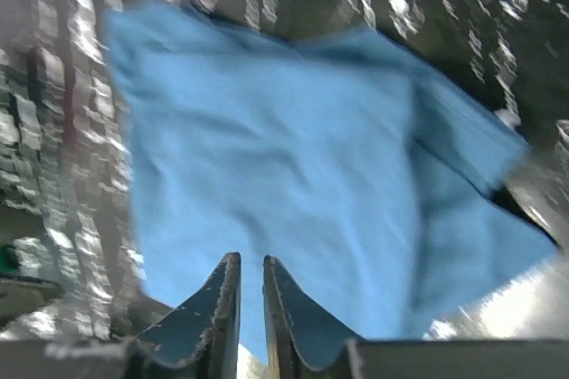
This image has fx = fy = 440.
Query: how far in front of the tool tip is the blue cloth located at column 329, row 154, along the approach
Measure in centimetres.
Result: 8
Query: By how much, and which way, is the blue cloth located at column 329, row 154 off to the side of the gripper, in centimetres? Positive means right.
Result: +4
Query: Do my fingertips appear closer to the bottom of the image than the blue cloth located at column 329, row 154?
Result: yes
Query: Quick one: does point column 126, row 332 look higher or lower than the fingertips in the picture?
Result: lower
